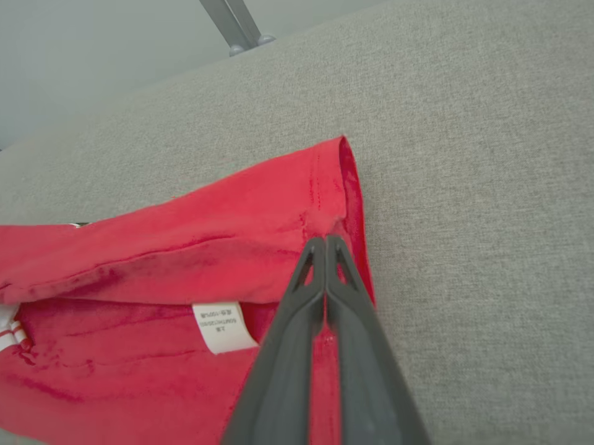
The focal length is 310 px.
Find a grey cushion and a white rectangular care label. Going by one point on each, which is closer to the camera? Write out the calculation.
Grey cushion: at (518, 109), depth: about 18.0 cm
White rectangular care label: at (218, 316), depth: about 14.9 cm
Comparison: 14.9 < 18.0
Closer: white rectangular care label
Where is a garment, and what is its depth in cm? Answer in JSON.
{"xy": [119, 381], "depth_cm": 17.4}
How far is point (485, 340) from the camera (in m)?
0.13
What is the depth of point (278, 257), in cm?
14.1
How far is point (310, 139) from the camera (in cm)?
22.1
